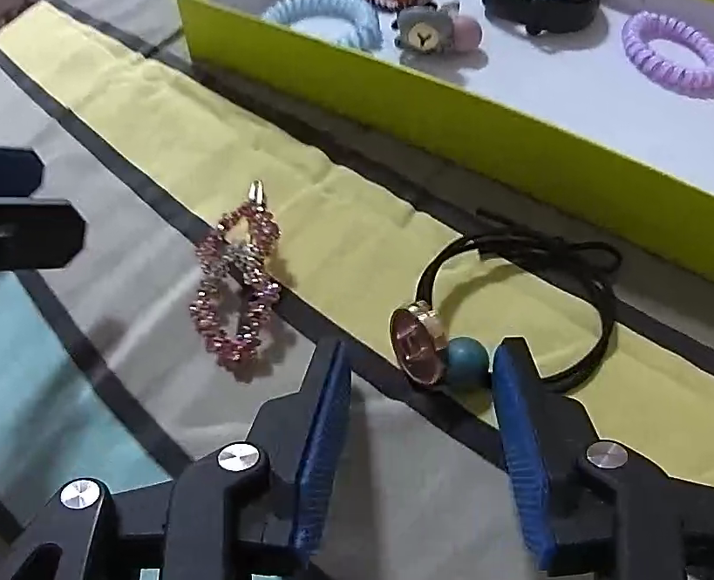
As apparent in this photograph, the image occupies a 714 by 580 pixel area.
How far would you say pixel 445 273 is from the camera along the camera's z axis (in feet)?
0.481

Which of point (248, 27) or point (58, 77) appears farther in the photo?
point (58, 77)

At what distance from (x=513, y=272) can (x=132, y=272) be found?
11.2cm

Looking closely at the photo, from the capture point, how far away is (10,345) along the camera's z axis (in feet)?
0.472

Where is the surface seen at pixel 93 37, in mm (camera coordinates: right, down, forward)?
(-142, -125, 234)

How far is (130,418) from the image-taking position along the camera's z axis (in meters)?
0.131

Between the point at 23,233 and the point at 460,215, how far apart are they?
0.404ft

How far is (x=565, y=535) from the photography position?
0.066 meters

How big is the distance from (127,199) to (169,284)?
42mm

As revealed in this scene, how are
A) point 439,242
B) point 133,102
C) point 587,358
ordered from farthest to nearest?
point 133,102, point 439,242, point 587,358

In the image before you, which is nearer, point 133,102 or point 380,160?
point 380,160

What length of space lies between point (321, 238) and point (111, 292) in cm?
6.7

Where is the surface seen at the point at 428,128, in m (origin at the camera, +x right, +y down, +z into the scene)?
(0.022, -0.049, 0.158)

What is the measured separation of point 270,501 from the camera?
7.6 centimetres

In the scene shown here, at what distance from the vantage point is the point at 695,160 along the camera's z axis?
0.159 meters

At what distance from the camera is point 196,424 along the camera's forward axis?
129 millimetres

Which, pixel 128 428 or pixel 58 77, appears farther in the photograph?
pixel 58 77

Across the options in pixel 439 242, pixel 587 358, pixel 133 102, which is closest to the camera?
pixel 587 358

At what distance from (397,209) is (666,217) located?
0.257ft

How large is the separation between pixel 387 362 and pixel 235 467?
62 millimetres

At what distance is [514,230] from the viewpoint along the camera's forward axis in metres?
0.152

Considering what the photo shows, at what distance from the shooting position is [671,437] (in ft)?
0.376

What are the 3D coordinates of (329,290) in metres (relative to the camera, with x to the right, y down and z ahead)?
(-0.007, 0.000, 0.147)
